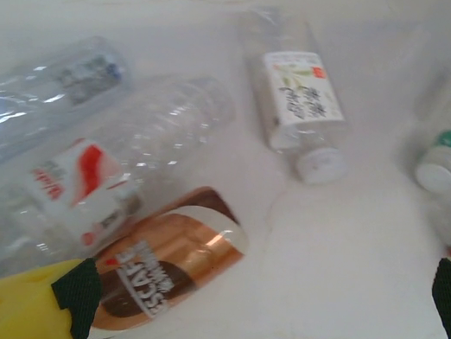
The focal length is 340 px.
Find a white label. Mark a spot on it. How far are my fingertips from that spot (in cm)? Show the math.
Where the fingertips would meet: pixel (264, 275), depth ≈ 9.4 cm
White label: pixel (82, 188), depth ≈ 20.0 cm
Ahead = object depth − fingertip depth = 20.0 − 9.4 = 10.6 cm
Right of the fingertips ≈ -10.6 cm
Down from the fingertips ≈ -1.2 cm
Total distance = √(ahead² + right² + down²) = √(10.6² + (-10.6)² + (-1.2)²) = 15.0 cm
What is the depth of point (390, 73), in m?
0.437
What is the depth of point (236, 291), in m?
0.255
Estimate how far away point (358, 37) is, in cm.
45.7
